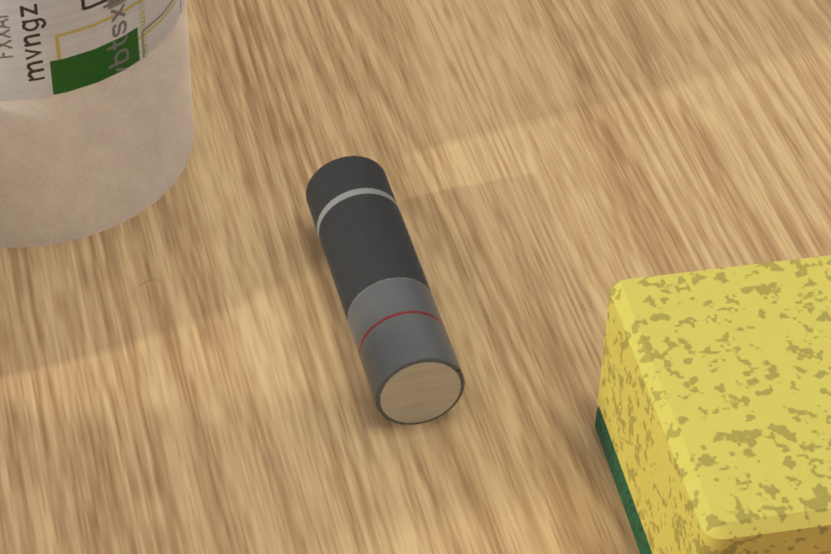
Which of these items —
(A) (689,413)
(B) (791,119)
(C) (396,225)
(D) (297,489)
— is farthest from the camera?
(B) (791,119)

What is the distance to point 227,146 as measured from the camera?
0.506 m

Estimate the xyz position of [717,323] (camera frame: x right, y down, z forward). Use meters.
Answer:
(0.056, 0.009, 0.407)

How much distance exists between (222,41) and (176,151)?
0.054 m

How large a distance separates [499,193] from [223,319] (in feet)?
0.240

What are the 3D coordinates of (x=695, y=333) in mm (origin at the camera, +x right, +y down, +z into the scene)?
(52, 10, 405)

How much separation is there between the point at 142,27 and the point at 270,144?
5.8 cm

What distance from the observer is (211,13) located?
0.545 m

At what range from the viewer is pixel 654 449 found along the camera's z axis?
39.7cm

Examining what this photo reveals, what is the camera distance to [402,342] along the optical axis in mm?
433

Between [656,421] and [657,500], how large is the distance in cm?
1.6

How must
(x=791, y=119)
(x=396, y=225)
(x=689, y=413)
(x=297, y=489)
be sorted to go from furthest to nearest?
1. (x=791, y=119)
2. (x=396, y=225)
3. (x=297, y=489)
4. (x=689, y=413)

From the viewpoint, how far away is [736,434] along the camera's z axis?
386mm

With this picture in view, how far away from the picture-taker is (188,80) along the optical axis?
19.37 inches

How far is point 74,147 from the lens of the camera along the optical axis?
1.523ft

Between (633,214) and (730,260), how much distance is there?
0.025 meters

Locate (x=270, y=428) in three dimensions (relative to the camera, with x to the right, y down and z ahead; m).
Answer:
(-0.029, 0.030, 0.439)

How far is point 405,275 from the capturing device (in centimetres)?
44.8

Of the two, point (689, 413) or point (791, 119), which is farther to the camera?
point (791, 119)

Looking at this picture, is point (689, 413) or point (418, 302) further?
point (418, 302)

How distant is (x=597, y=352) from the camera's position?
45.8 centimetres

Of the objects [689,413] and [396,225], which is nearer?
[689,413]

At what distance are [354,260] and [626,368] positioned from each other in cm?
7.0
